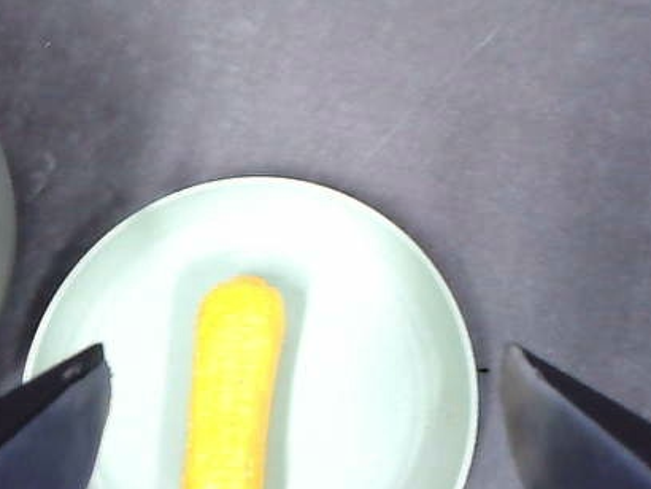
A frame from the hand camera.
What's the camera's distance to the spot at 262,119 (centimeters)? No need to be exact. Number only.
39

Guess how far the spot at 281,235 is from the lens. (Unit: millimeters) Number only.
355

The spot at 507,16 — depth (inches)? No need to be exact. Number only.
16

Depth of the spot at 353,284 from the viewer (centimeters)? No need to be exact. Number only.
35

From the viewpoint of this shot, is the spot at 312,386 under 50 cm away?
Yes.

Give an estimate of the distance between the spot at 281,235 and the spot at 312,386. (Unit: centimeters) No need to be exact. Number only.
7

